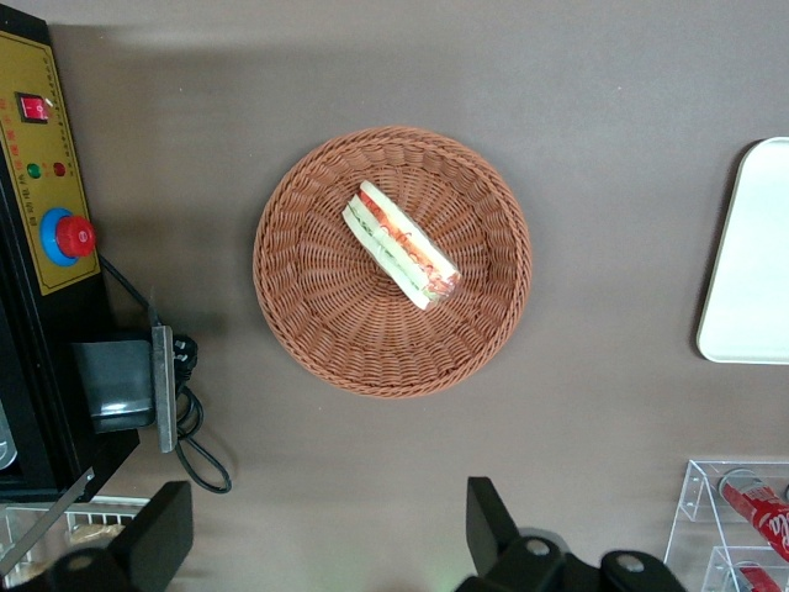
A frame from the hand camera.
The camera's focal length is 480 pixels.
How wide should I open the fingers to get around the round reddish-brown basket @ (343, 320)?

28.9 centimeters

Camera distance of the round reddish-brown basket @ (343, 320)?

56.3 centimeters

